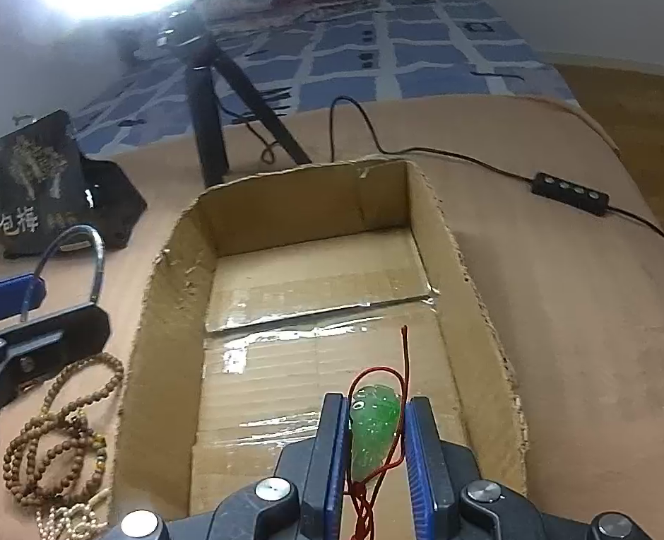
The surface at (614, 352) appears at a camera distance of 229mm.
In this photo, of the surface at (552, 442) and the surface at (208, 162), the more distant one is the surface at (208, 162).
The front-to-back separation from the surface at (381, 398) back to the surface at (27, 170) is 238mm.
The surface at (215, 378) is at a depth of 264mm.
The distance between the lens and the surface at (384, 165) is 299mm.
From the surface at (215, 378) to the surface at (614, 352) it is 255mm.
